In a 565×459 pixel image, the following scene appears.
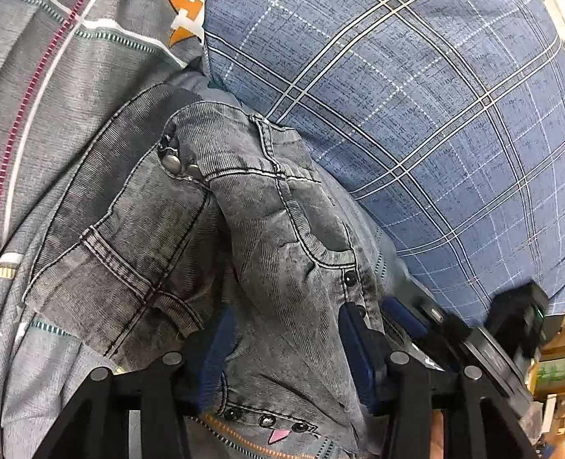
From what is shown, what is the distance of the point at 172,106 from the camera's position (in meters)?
0.21

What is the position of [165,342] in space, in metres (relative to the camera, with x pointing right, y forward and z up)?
(-0.082, 0.155, -0.078)

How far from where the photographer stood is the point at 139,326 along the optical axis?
148 mm

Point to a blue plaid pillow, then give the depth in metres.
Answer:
(425,113), 0.239 metres

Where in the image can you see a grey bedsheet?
(46, 92)

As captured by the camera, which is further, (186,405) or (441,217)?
(441,217)

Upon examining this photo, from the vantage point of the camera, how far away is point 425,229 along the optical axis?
35.0 centimetres

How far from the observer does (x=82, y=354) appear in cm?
11.8

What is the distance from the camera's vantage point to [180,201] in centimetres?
18.9

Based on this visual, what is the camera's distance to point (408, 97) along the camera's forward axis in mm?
232

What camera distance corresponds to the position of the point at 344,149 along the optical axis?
0.29m

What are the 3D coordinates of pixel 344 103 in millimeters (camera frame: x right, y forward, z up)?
(66, 252, 137)

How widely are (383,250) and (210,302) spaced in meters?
0.27

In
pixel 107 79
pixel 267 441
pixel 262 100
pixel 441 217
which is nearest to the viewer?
pixel 107 79

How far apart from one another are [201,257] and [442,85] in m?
0.30

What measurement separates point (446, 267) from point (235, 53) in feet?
1.51

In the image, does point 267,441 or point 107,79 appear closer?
point 107,79

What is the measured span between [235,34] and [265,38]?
0.03 meters

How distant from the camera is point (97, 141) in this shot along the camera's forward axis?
0.15 meters
